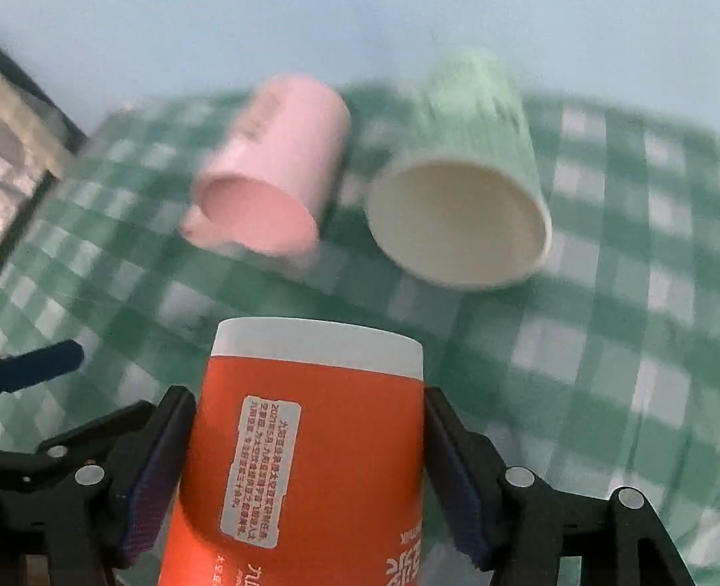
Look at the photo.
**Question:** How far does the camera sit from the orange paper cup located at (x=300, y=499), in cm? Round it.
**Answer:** 8 centimetres

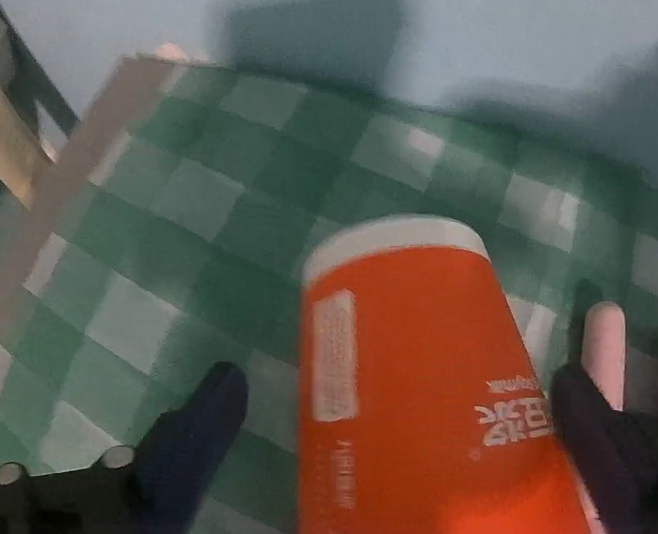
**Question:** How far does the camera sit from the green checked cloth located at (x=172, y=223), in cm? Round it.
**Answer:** 18 centimetres

